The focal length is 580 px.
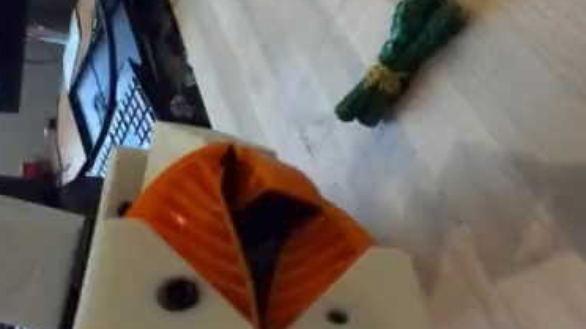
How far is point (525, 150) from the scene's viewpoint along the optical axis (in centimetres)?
28.8

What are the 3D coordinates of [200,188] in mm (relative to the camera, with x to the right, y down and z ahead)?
(-28, 7, 175)

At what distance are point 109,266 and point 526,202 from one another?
21.2 cm

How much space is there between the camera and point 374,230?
387 millimetres

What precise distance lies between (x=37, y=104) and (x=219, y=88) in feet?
9.250

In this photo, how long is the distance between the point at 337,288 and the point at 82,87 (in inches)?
37.19

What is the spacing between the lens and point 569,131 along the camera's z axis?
0.269m

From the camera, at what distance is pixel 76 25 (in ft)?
6.411

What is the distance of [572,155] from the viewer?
26.7cm

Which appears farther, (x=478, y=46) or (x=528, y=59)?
(x=478, y=46)

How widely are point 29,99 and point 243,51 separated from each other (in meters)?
2.876

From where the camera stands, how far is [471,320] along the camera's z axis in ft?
1.031

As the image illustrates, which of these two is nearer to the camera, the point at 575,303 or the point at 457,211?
the point at 575,303

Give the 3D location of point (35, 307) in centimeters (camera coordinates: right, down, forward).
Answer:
(-12.2, 6.8, 26.7)

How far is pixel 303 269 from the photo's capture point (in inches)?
6.48

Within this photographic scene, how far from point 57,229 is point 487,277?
217mm

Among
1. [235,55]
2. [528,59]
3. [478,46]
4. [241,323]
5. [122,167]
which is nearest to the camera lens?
[241,323]

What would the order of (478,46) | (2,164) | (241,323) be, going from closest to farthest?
(241,323)
(478,46)
(2,164)

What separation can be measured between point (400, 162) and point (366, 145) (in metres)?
0.037

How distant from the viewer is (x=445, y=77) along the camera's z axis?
335 mm

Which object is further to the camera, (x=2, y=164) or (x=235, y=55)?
(x=2, y=164)

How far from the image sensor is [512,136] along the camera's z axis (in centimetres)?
29.5

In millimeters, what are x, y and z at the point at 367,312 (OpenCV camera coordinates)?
(19, 37, 149)
